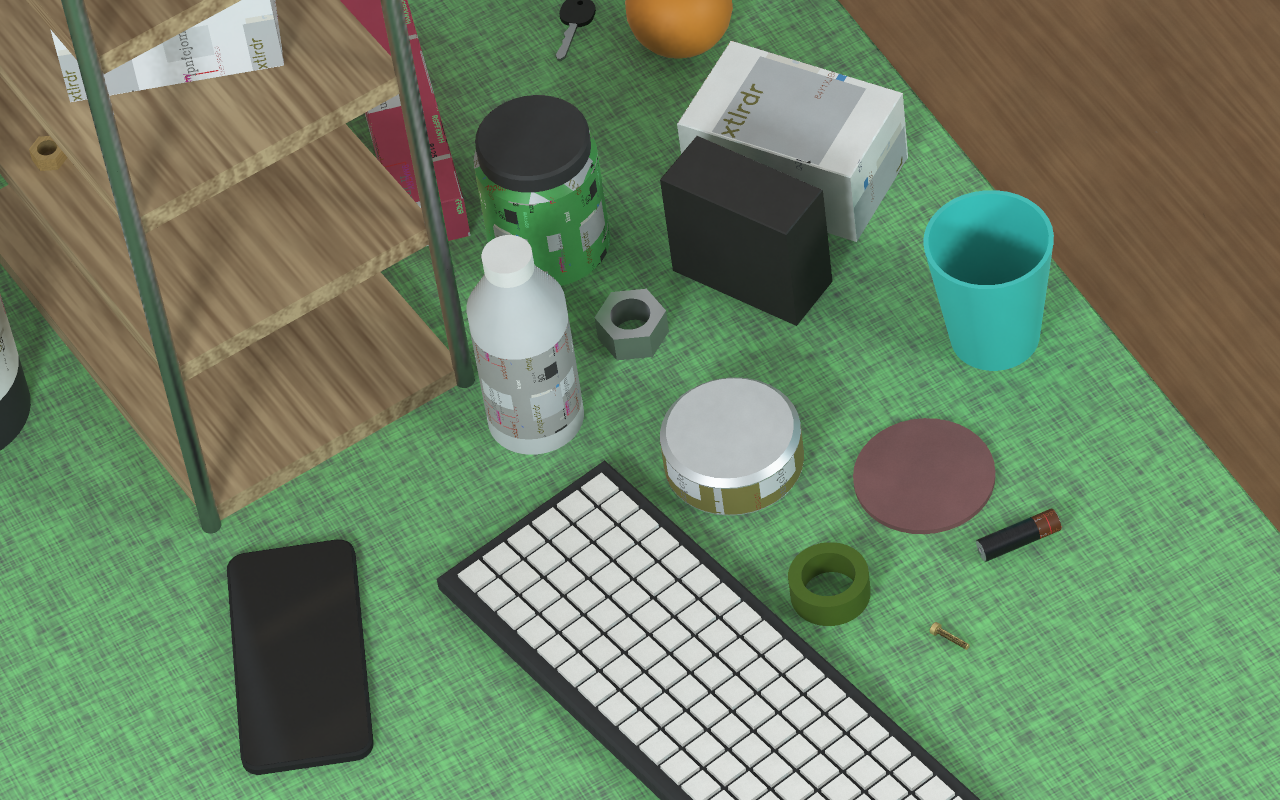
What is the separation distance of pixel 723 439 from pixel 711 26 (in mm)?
336

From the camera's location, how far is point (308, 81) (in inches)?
116.53

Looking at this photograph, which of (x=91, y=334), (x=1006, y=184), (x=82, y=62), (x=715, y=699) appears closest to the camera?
(x=82, y=62)

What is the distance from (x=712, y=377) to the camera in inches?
124.31

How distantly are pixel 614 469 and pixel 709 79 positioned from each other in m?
0.28

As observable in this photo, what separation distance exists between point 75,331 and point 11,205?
0.12 meters

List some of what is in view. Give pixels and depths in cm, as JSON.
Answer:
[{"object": "can", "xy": [732, 446], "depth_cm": 307.7}, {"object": "box", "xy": [805, 128], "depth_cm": 319.5}]

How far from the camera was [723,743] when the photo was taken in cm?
296.7

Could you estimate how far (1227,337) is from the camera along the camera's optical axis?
413.8 centimetres

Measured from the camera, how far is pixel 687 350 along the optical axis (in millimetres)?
3173

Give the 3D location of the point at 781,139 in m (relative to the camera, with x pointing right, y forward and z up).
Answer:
(0.088, 3.192, 0.162)

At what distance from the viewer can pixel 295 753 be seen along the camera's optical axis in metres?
3.00

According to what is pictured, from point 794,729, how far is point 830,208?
15.35 inches

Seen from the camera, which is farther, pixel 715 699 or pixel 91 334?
pixel 91 334

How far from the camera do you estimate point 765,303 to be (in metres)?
3.18

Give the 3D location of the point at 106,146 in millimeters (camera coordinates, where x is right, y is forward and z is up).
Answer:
(-295, 2846, 140)

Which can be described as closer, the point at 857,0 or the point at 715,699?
the point at 715,699

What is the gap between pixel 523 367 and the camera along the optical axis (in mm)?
3068
